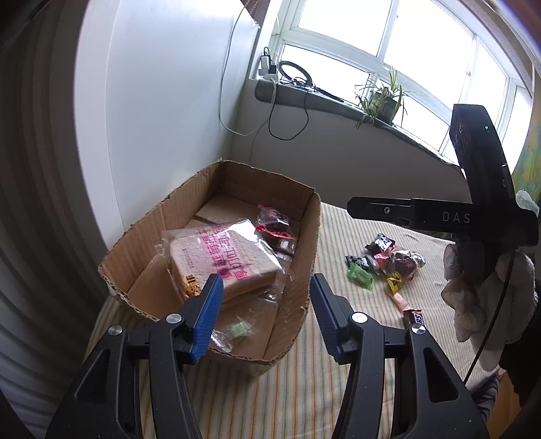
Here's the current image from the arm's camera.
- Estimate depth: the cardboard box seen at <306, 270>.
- 19.7 cm.
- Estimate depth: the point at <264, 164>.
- 75.7 cm.
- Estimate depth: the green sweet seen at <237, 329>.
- 18.2 cm.
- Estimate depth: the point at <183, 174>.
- 35.3 cm.
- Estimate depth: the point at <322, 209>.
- 38.8 cm.
